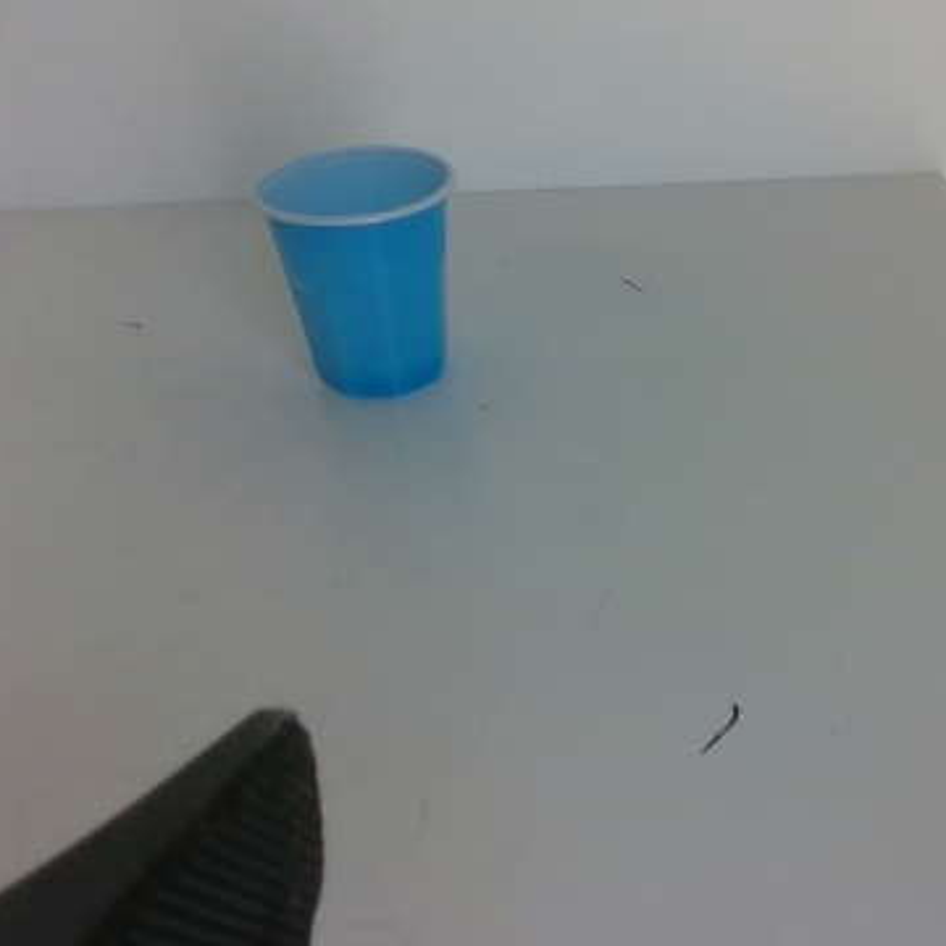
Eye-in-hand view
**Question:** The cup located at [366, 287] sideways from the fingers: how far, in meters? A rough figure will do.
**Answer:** 0.10 meters left to line up with the cup located at [366, 287].

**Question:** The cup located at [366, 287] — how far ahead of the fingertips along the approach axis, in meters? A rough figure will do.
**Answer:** Something like 0.32 meters.

